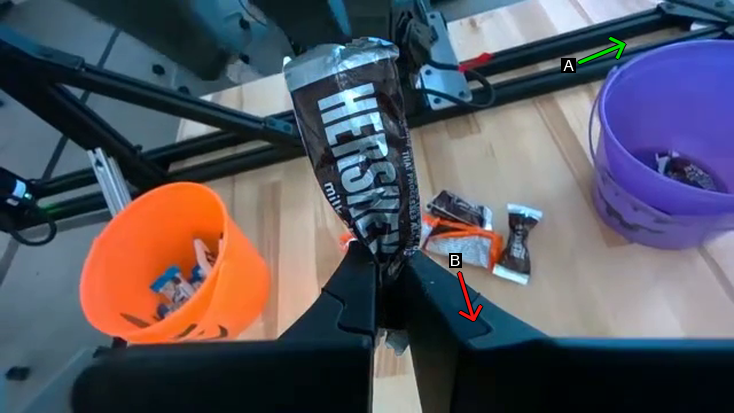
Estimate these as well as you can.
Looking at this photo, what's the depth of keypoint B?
The distance from the camera to keypoint B is 6.5 centimetres.

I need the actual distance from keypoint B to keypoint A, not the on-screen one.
Keypoint B and keypoint A are 53.5 centimetres apart.

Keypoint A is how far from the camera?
From where the picture was taken, keypoint A is about 45.3 centimetres away.

